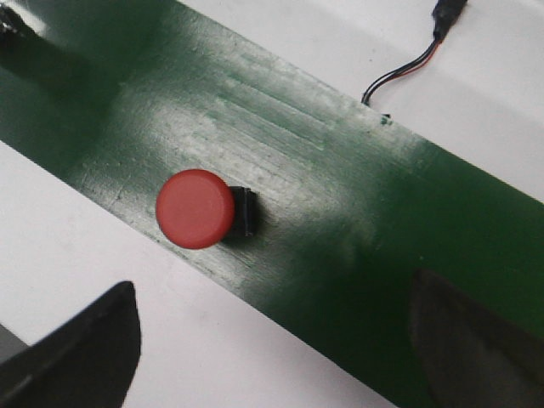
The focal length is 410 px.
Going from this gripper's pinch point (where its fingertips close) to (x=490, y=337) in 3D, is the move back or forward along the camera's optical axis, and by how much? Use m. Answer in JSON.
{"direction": "back", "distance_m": 0.037}

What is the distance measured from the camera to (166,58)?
257 mm

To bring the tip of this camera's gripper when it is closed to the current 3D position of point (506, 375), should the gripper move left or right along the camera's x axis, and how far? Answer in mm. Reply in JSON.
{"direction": "right", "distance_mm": 40}

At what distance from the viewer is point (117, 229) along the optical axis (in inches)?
12.75

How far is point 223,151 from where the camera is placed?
0.831 ft

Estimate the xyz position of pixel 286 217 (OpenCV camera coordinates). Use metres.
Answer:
(0.007, 0.013, 0.249)

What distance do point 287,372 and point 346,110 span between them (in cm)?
19.8

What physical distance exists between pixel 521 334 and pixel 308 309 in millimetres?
171

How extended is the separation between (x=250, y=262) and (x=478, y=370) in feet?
0.577

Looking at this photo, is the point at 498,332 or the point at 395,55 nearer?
the point at 498,332

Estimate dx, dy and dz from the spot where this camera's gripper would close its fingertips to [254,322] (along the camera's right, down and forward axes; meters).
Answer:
(-0.016, 0.066, 0.202)

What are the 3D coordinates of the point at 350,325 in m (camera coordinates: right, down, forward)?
(0.044, 0.076, 0.243)

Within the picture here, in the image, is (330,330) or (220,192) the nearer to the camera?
(220,192)

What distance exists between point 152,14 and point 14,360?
232 millimetres

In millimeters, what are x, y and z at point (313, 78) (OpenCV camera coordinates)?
(23, -71, 253)

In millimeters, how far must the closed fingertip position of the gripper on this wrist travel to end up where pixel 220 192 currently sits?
74

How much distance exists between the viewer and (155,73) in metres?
0.256

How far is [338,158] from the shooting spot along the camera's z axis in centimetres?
24.8

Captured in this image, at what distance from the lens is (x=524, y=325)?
0.232m

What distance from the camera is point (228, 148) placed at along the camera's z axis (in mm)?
253

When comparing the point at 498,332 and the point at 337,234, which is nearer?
the point at 498,332

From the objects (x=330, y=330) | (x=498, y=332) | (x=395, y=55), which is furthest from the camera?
(x=395, y=55)

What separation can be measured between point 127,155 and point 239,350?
169 mm

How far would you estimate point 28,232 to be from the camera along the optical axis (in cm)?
32.8

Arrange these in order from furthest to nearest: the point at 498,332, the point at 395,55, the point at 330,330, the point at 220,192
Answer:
the point at 395,55 → the point at 330,330 → the point at 220,192 → the point at 498,332

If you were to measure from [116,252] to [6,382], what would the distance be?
266 millimetres

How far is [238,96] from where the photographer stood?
0.254 m
